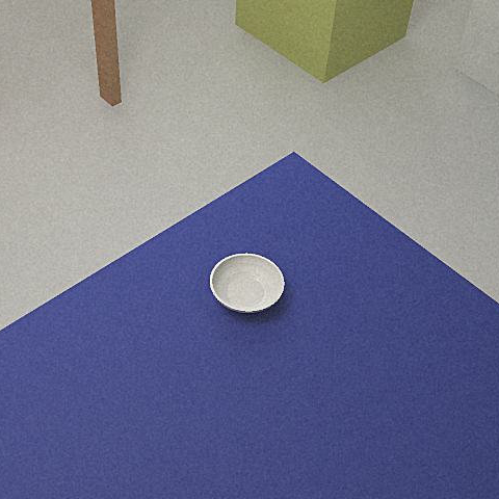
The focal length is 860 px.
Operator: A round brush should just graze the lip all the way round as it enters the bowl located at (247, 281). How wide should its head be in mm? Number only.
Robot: 93
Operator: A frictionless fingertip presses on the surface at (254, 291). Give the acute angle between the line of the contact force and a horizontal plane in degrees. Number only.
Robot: 90
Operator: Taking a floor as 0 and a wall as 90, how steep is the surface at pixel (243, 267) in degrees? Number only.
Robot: 40
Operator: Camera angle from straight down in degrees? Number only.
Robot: 41
